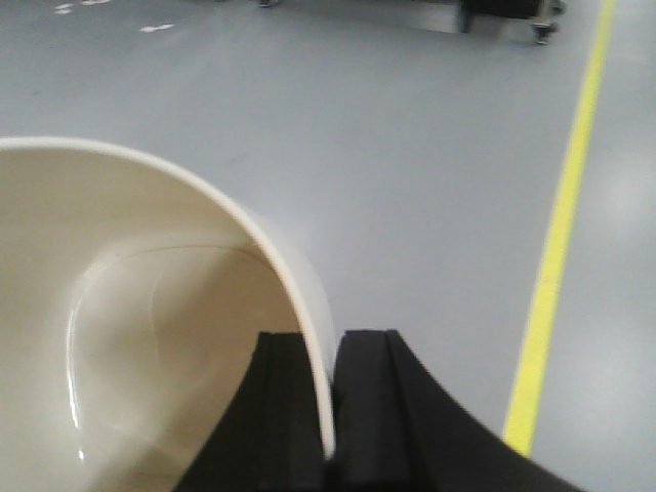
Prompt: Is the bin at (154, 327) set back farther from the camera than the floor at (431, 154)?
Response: No

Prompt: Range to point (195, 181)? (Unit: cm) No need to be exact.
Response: 13 centimeters

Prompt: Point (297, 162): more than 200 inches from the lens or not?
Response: No

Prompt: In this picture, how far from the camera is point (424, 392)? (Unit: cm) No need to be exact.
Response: 9 centimeters

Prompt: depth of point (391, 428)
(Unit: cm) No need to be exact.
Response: 8 centimeters

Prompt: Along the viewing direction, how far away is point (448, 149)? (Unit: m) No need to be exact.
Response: 1.73 meters

